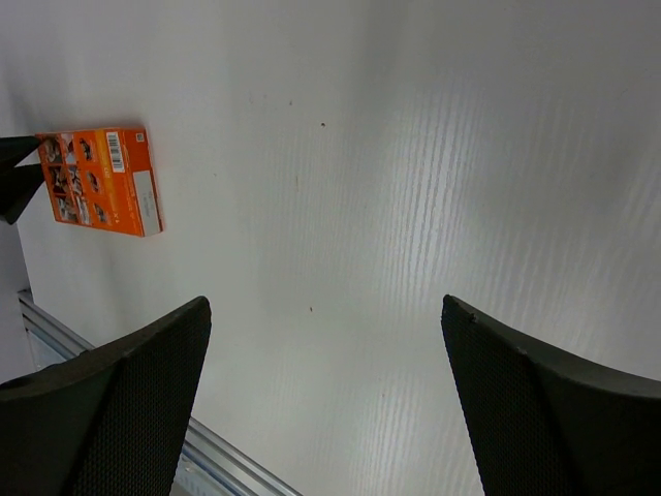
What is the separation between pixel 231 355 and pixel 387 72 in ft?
0.941

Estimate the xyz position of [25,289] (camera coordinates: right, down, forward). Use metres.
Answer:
(-0.521, 0.070, 0.685)

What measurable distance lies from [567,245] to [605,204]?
0.026 metres

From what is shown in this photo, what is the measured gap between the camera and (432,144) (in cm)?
22.6

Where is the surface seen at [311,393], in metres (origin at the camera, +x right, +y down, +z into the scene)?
(-0.015, 0.121, 0.339)

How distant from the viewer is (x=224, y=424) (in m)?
0.430

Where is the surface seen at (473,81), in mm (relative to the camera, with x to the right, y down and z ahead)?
(74, -86, 206)

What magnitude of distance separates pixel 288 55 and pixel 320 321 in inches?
7.46

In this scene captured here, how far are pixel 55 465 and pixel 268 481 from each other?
1.311 feet

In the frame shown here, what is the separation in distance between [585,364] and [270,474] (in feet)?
1.310

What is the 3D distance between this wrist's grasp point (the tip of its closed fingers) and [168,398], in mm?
61

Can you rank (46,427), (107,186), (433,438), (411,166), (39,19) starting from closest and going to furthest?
1. (46,427)
2. (411,166)
3. (433,438)
4. (107,186)
5. (39,19)

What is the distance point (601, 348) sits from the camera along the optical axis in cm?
20.6

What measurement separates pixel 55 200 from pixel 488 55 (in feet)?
1.516

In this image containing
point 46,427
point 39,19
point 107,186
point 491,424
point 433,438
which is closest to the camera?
point 46,427

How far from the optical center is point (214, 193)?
1.106 feet

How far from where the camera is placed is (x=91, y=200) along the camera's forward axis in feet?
1.319

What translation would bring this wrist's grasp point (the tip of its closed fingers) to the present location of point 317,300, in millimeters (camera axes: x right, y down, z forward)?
(-7, 18, 157)

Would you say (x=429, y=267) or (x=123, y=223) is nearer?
(x=429, y=267)

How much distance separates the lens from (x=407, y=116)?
0.754 ft

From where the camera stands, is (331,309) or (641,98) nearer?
(641,98)

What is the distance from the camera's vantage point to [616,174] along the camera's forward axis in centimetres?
18.3

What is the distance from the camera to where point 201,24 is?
29.4 cm

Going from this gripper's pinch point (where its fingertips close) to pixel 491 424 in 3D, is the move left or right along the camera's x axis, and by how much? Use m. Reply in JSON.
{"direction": "right", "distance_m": 0.044}

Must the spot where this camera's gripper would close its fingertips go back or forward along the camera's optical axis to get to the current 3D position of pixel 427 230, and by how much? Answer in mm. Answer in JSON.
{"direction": "forward", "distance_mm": 93}

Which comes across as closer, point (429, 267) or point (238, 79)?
point (429, 267)

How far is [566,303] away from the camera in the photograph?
0.210 m
